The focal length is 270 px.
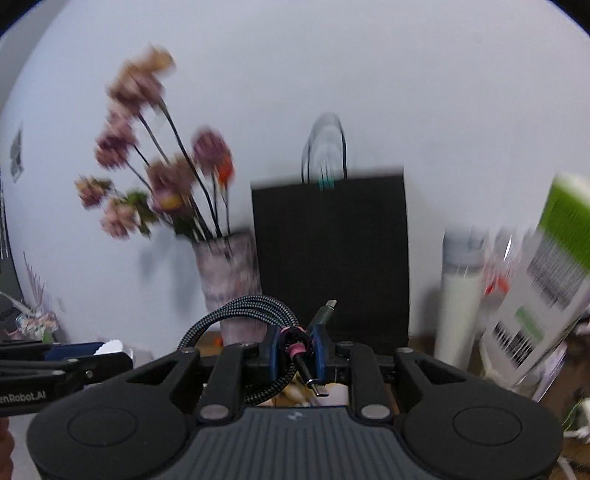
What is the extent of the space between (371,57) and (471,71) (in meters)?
0.193

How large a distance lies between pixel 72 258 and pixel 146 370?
1228 mm

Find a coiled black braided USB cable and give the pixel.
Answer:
(243, 314)

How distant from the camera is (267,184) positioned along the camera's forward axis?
1.394 feet

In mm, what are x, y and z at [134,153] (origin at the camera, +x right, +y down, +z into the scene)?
(-448, -312, 615)

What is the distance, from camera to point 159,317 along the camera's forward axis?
0.766 meters

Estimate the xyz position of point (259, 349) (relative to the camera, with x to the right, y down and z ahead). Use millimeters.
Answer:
(-14, 31, 99)

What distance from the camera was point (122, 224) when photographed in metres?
0.397

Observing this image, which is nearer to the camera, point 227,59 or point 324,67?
point 324,67

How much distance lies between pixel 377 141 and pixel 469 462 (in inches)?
19.30

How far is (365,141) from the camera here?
442 mm

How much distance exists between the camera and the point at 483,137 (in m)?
0.366

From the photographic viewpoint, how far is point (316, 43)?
40.1cm

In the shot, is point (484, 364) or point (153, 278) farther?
point (153, 278)

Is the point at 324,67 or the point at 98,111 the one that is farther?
the point at 98,111

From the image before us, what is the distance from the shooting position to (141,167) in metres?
0.618

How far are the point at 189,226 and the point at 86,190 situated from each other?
0.244 meters

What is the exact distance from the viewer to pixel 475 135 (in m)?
0.371
